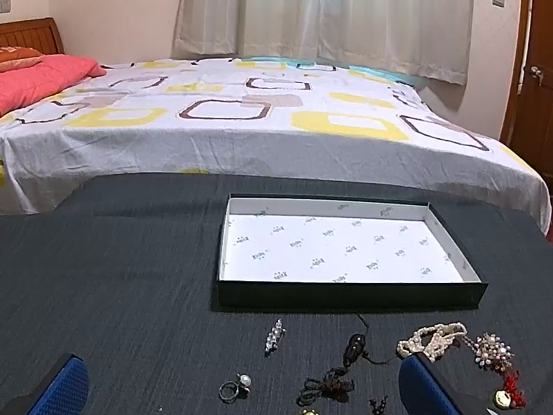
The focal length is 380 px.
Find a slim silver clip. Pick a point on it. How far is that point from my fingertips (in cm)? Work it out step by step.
Where the fingertips would meet: at (243, 350), depth ~ 13.1 cm
Slim silver clip: at (275, 336), depth ~ 35.9 cm
Forward = object depth - fingertip depth = 35.9 - 13.1 = 22.8 cm
Right of the fingertips ~ 3.1 cm
Down from the fingertips ~ 4.7 cm
Total distance = sqrt(forward**2 + right**2 + down**2) = sqrt(22.8**2 + 3.1**2 + 4.7**2) = 23.5 cm
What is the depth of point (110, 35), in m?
1.885
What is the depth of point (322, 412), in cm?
29.5
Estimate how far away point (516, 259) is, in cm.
49.3
